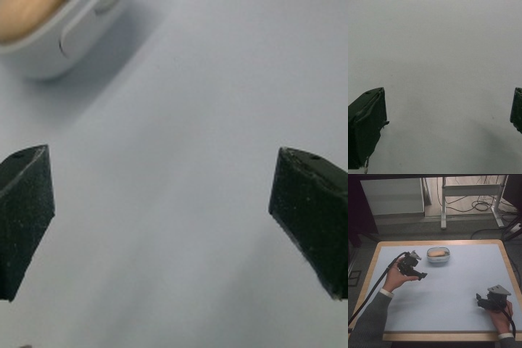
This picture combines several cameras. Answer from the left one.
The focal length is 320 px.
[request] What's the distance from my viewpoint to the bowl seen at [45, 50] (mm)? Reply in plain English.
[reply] The depth of the bowl seen at [45, 50] is 179 mm.
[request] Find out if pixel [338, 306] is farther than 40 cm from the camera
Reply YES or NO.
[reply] NO
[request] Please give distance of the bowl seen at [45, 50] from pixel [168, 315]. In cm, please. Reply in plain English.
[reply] Between the bowl seen at [45, 50] and pixel [168, 315], the distance is 17.3 cm.
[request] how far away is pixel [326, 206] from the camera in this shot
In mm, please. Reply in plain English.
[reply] The estimated depth of pixel [326, 206] from the camera is 86 mm.
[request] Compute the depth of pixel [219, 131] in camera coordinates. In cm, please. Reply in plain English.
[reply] From the viewpoint of this photo, pixel [219, 131] is 22.5 cm away.
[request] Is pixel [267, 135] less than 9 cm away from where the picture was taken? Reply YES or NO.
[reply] NO
